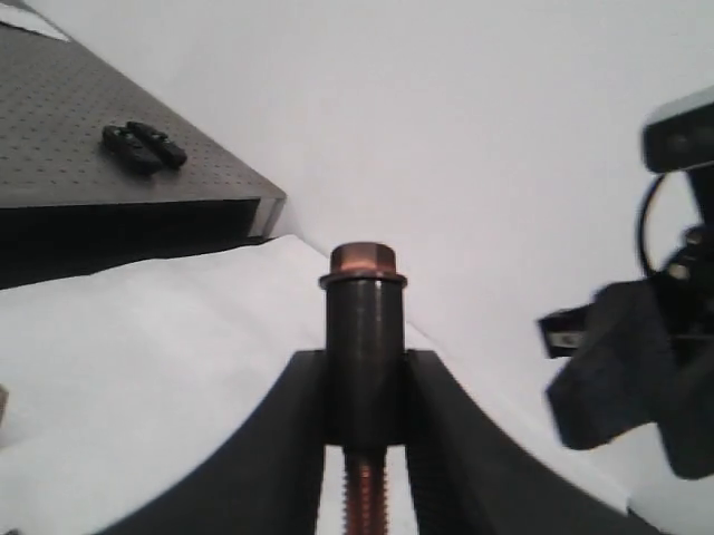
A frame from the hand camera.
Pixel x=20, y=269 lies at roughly 52 centimetres from the camera.
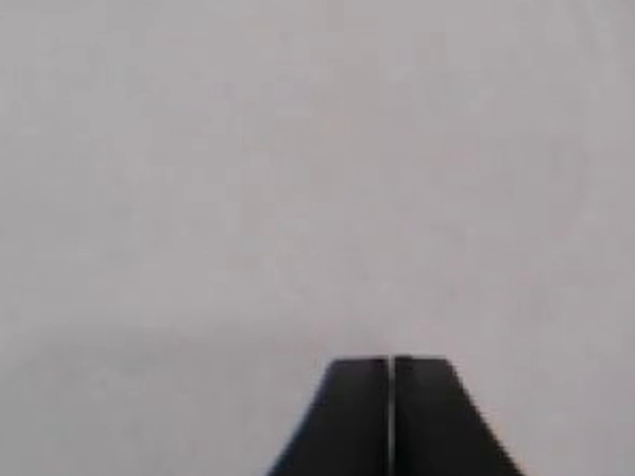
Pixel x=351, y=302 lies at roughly 23 centimetres from the camera.
